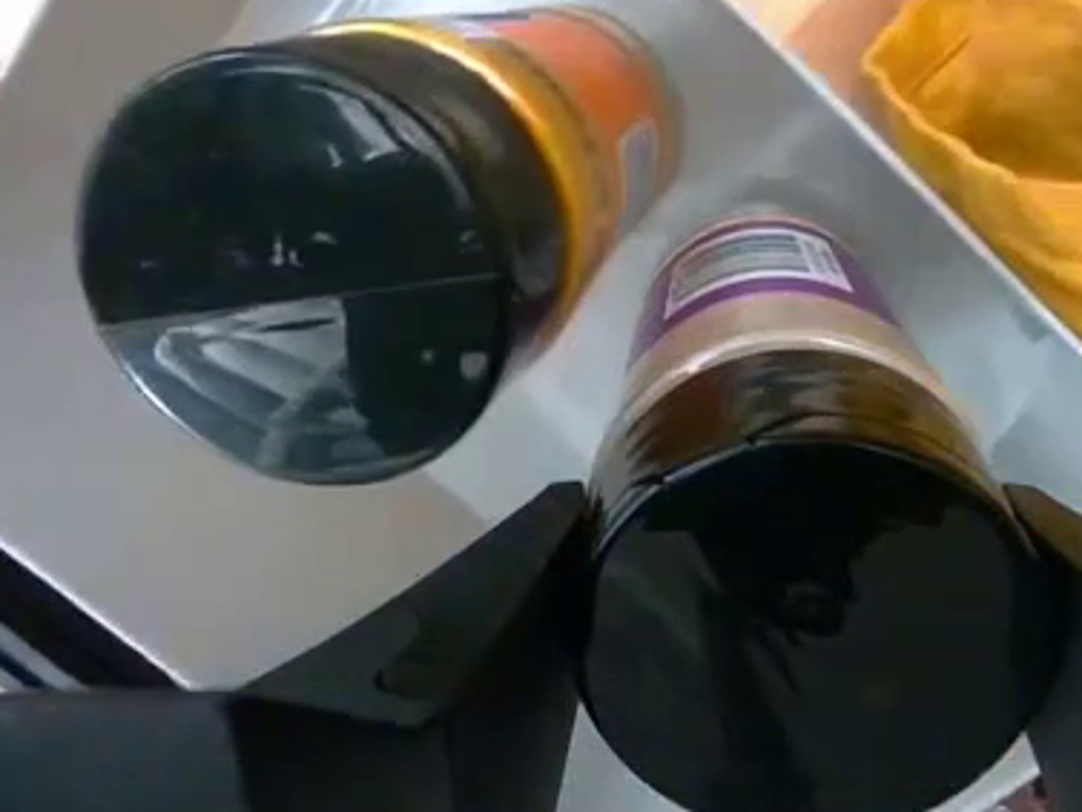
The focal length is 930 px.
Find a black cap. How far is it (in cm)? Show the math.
Pixel: (291, 248)
Endpoints: (104, 138), (488, 395)
Size in pixels = sqrt((488 - 104)^2 + (395 - 138)^2) = 462 px
Actual size: about 4.4 cm
Depth = focal length * actual size / size in pixels = 930 * 4.4 / 462 = 8.9 cm
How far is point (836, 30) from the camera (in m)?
0.182
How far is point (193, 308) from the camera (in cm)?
9.4
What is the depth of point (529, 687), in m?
0.078
